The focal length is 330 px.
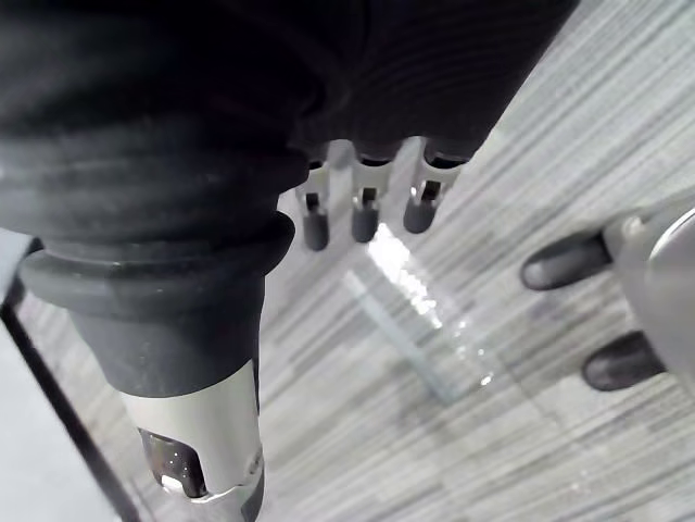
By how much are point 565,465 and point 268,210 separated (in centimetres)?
68.7

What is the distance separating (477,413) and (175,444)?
24.23 inches

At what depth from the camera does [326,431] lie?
704 millimetres

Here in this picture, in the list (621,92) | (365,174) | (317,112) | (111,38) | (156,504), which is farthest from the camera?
(156,504)

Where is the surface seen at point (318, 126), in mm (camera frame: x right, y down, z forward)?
(-4, -32, 70)

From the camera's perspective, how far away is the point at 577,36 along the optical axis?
472mm

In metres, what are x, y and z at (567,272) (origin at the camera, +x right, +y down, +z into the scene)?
(0.343, -0.003, 0.494)

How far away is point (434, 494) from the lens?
0.62 m

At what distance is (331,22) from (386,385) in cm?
65.2

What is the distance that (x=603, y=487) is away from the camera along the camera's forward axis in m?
0.51

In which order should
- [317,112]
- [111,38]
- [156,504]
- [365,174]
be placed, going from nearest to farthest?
[111,38] → [317,112] → [365,174] → [156,504]

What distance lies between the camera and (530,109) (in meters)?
0.50

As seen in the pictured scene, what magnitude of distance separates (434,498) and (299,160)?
73.9 centimetres

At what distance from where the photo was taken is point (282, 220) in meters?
0.07

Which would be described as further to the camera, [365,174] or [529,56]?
[365,174]

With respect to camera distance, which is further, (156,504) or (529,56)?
(156,504)

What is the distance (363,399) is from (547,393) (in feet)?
1.06

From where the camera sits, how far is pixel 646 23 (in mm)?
440

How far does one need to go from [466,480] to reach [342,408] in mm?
257

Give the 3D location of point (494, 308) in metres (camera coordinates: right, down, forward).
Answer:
(0.263, 0.057, 0.555)

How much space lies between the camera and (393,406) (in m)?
0.64

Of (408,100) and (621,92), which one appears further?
(621,92)

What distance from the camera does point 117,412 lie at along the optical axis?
3.397 feet
